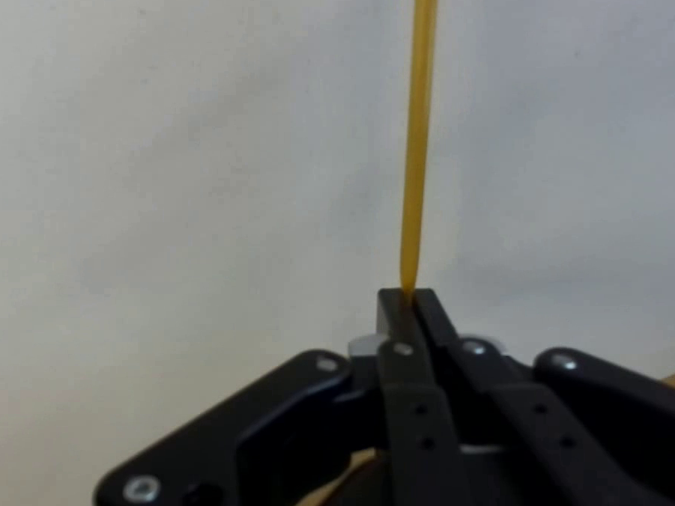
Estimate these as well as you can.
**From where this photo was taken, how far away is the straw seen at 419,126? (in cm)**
It's 17.6 cm away.

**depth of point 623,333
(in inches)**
8.9 in.

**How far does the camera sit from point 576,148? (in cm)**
Roughly 18.8 cm from the viewpoint.

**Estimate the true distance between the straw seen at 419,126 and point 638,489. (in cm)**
Just about 12.4 cm.

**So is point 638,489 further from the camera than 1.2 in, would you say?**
Yep

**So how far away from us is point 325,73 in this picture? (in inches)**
It's 6.8 in away.

